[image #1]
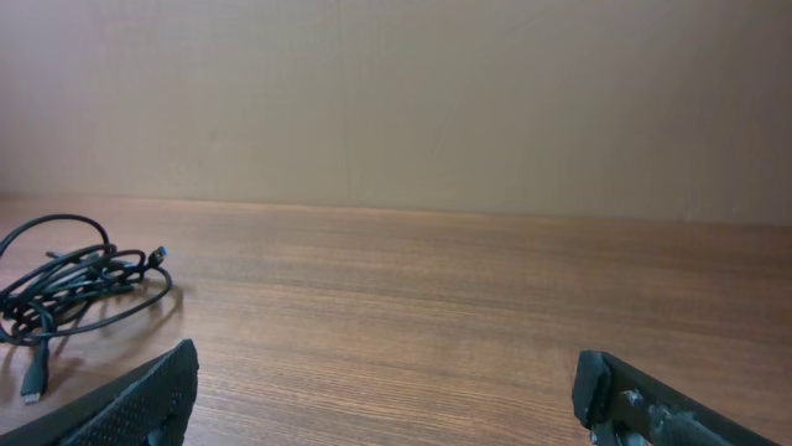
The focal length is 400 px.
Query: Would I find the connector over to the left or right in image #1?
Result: left
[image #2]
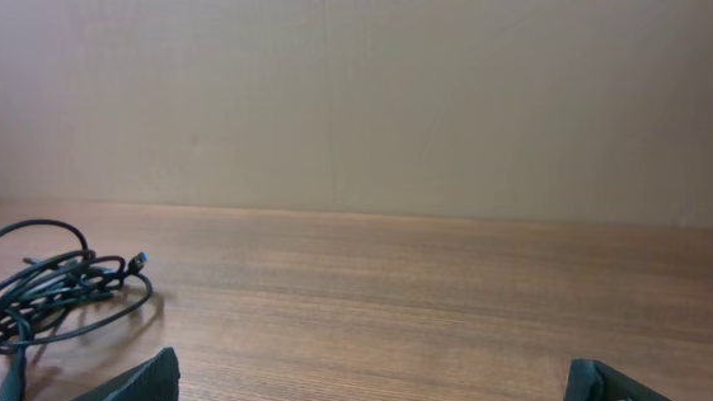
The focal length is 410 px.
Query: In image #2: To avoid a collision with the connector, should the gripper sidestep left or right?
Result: right
